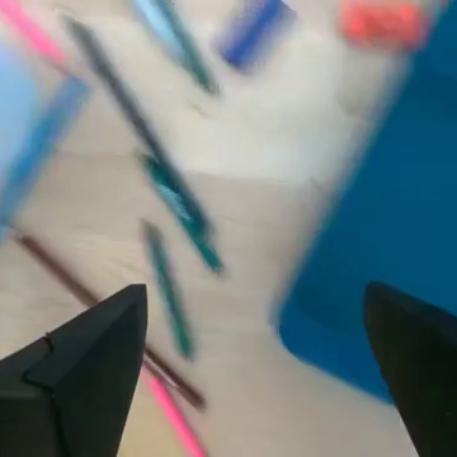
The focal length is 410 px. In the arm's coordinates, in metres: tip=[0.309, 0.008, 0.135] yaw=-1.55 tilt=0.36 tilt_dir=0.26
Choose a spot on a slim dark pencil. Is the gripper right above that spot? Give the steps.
Slim dark pencil: pixel (80, 291)
Going straight down, the gripper lands at: (259, 262)
Gap right in the picture ≈ -0.115 m
Gap up in the picture ≈ -0.019 m
Picture right, in the arm's axes = (cos(yaw), sin(yaw)) = (cos(-1.55), sin(-1.55)) = (0.021, -1.000)
Picture up, in the arm's axes = (-sin(yaw), cos(yaw)) = (1.000, 0.021)
Move = gap right · picture right + gap up · picture up = -0.115 · (0.021, -1.000) + (-0.019) · (1.000, 0.021) = (-0.021, 0.115) m
Goal = tip + move = (0.309, 0.008) + (-0.021, 0.115) = (0.288, 0.123) m
Length of the move = √((-0.021)² + 0.115²) = 0.117 m
Lined up (within 0.02 m)? 0.117 ≥ 0.02, so no
